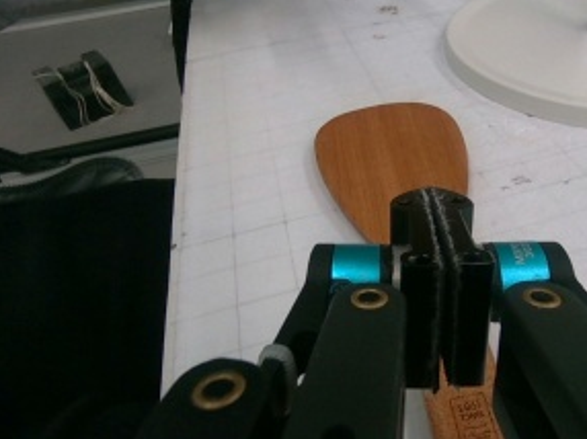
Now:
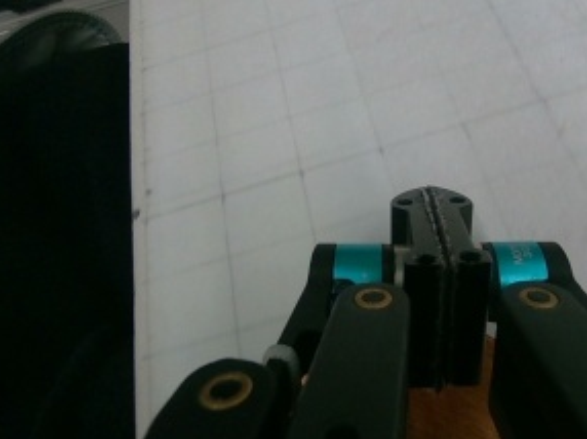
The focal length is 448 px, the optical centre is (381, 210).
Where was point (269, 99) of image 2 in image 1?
[269, 185]
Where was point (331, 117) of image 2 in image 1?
[307, 194]
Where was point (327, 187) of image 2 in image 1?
[302, 229]
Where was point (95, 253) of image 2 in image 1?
[105, 321]
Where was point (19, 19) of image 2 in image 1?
[28, 180]
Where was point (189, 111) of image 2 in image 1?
[216, 192]
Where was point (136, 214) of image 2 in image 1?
[174, 246]
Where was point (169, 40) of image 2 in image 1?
[206, 155]
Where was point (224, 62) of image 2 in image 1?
[241, 167]
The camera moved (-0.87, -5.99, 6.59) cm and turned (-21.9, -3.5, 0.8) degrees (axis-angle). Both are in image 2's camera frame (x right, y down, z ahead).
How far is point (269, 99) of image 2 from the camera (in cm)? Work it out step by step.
Same point in image 1: (269, 185)
Lens distortion: small
Without the rotation = (269, 185) rotated by (21.9, 3.5, -0.8) degrees = (287, 4)
Shift in y = 4 - 99 = -95 px
Pixels from centre = 4 - 210 = -206 px
Depth = (focal length * move down - pixels from centre * move ahead) / shift = (448 * (-5.99) - (-206) * 6.59) / (-95) = (-2683.52 - (-1357.54)) / (-95) = -1325.98 / (-95) = 14.0 cm
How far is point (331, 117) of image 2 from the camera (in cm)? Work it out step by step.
Same point in image 1: (307, 194)
Lens distortion: small
Without the rotation = (307, 194) rotated by (21.9, 3.5, -0.8) degrees = (328, 13)
Shift in y = 13 - 117 = -104 px
Pixels from centre = 13 - 210 = -197 px
Depth = (focal length * move down - pixels from centre * move ahead) / shift = (448 * (-5.99) - (-197) * 6.59) / (-104) = (-2683.52 - (-1298.23)) / (-104) = -1385.29 / (-104) = 13.3 cm
